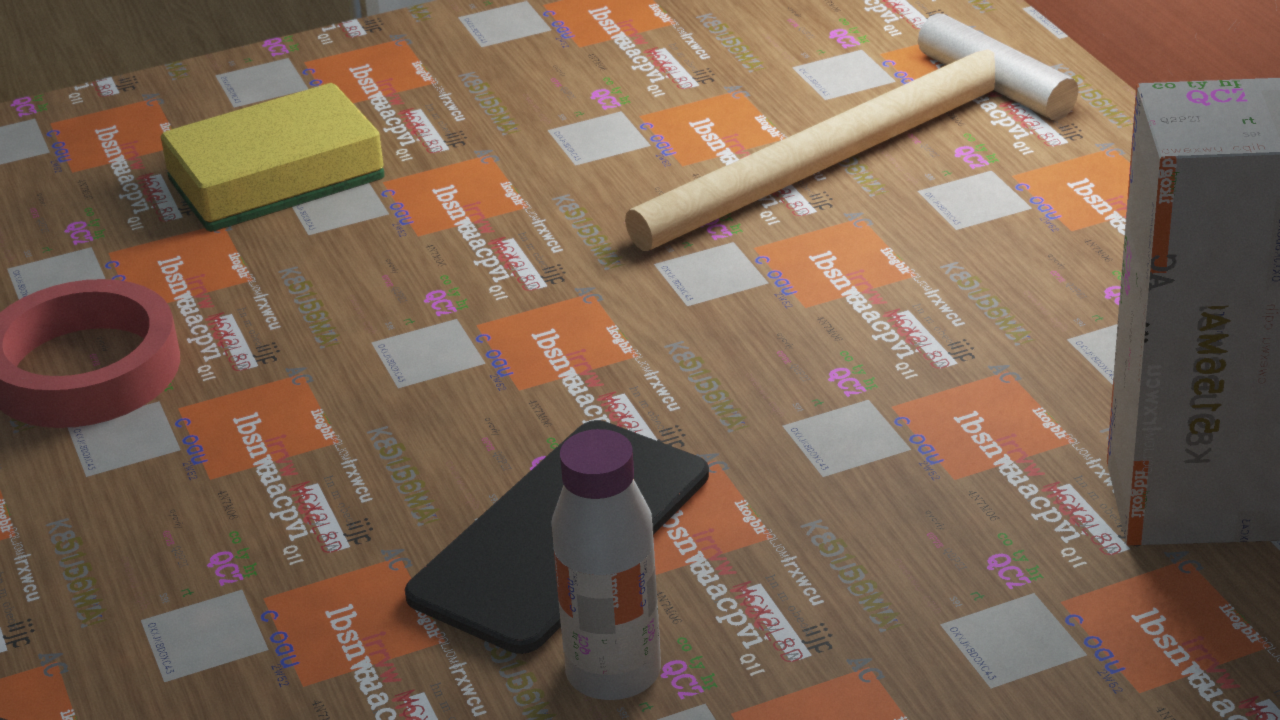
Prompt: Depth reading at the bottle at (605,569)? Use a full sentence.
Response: The depth of the bottle at (605,569) is 100 cm.

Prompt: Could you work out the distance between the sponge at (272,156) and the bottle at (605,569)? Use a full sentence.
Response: Going straight from the sponge at (272,156) to the bottle at (605,569) covers 47 cm.

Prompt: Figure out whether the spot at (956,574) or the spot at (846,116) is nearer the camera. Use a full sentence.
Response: Between the spot at (846,116) and the spot at (956,574), the one closer to the camera is the spot at (956,574).

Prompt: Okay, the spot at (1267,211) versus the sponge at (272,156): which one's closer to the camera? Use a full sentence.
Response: Of the spot at (1267,211) and the sponge at (272,156), the shallower in depth is the spot at (1267,211).

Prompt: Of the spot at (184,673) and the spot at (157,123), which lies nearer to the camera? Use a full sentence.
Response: Of the two, the spot at (184,673) and the spot at (157,123), the one nearest the camera is the spot at (184,673).

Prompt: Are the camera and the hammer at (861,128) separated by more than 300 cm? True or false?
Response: false

